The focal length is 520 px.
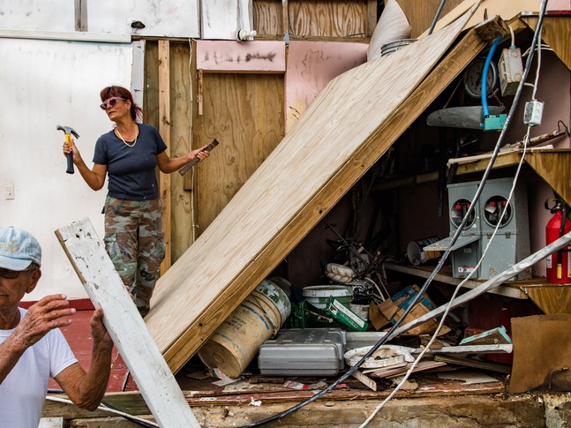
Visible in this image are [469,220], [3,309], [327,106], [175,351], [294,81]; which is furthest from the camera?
[294,81]

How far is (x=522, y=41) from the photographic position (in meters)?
2.79

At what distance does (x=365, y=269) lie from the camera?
406 cm

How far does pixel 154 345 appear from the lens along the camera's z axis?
1.43m

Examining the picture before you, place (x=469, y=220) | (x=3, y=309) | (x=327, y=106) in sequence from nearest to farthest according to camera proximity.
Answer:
(x=3, y=309), (x=469, y=220), (x=327, y=106)

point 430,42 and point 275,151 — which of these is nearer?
point 430,42

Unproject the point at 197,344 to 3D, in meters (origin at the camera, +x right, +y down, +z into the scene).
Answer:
(-0.37, 0.55, 2.16)

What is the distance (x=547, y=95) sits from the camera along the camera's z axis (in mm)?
2727

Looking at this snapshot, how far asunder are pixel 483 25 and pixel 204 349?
6.50 ft

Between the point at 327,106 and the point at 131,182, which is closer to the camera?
the point at 131,182

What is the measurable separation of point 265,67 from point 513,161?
10.00ft

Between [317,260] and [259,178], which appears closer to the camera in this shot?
[259,178]

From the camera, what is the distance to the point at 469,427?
232 cm

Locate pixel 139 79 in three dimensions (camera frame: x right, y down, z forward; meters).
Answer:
(-1.36, -1.24, 4.81)

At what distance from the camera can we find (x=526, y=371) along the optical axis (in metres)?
2.38

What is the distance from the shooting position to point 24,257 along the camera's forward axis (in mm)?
1502

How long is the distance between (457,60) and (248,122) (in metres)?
2.81

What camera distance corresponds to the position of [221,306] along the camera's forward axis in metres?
2.19

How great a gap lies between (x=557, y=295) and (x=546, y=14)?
126cm

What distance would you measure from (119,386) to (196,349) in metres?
0.55

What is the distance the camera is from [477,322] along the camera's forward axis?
9.97 feet

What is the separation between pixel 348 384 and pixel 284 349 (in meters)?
0.34

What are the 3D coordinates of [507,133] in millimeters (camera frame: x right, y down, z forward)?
(1258, -454, 3062)
